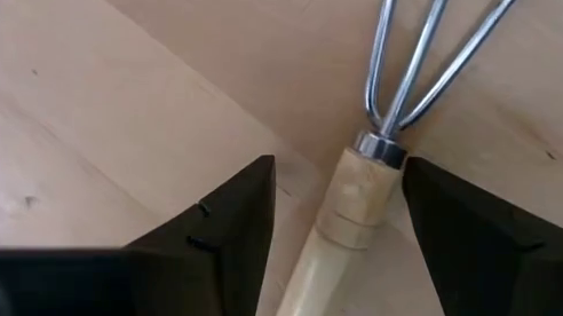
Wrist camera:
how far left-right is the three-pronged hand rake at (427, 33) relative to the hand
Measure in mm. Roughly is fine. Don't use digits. twenty millimetres to the right
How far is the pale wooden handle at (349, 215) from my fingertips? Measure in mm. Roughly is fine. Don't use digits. fifteen millimetres
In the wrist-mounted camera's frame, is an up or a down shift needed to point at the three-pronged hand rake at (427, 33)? up
